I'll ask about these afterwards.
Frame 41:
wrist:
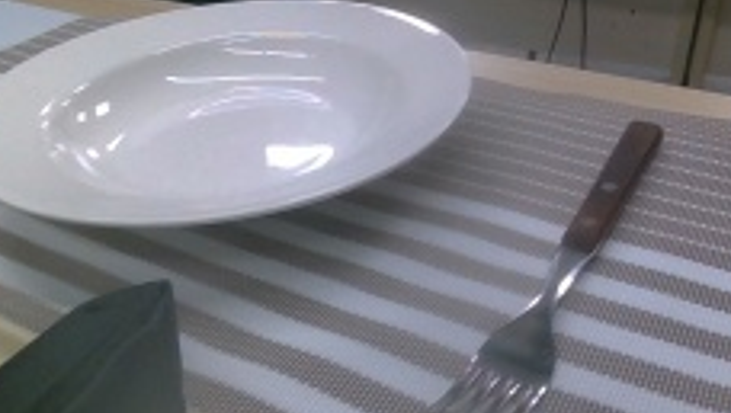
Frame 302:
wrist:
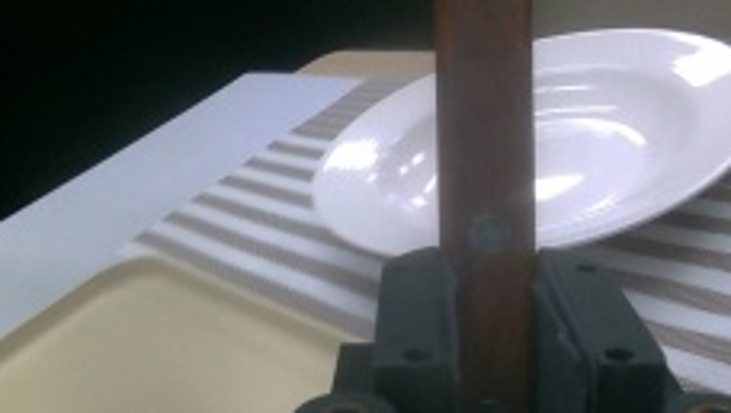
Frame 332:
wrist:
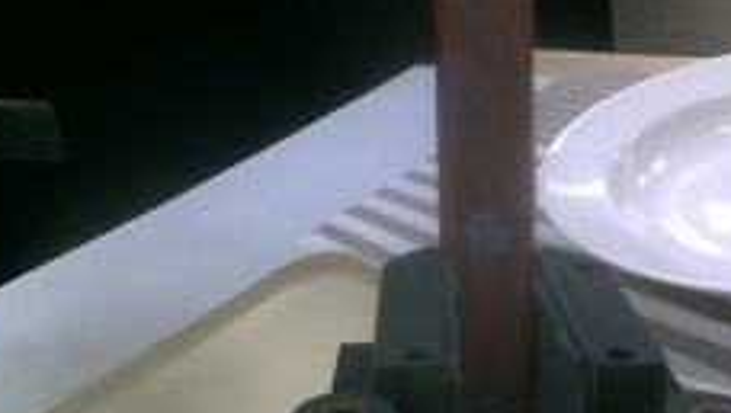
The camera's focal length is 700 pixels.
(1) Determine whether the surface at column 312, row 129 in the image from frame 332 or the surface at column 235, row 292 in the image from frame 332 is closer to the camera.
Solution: The surface at column 235, row 292 in the image from frame 332 is closer.
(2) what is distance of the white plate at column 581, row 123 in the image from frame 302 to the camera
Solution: Around 365 mm.
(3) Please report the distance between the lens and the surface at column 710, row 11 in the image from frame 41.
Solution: It's 1292 mm away.
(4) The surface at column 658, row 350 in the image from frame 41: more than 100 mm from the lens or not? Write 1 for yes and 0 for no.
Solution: 1
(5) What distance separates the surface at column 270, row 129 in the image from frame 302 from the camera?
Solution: Looks like 534 mm.
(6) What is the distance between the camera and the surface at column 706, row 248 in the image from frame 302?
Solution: Close to 264 mm.
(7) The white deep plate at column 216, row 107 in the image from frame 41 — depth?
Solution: Its depth is about 357 mm.
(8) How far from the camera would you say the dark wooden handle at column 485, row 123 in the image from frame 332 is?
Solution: Its depth is about 88 mm.
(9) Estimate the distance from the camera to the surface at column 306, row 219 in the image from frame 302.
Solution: That's 393 mm.
